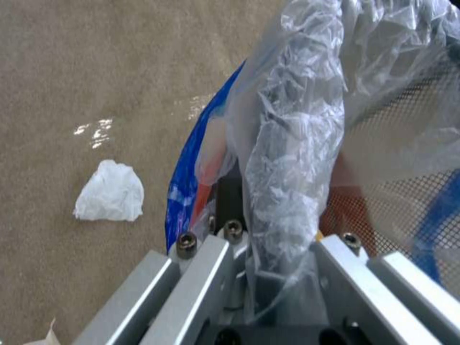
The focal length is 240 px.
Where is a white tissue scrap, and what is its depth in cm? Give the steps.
Location: (112, 194)
Opposite edges: (82, 189), (143, 191)
Span in the image = sqrt((143 - 82)^2 + (191 - 189)^2) = 61 px
Physical span ≈ 10.4 cm
Distance from the camera = focal length * physical span / span in the image = 240 * 10.4 / 61 = 40.9 cm
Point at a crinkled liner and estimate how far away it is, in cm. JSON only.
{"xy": [349, 51], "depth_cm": 13.0}
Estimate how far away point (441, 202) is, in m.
0.190
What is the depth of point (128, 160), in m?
0.470
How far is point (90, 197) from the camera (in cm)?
39.0
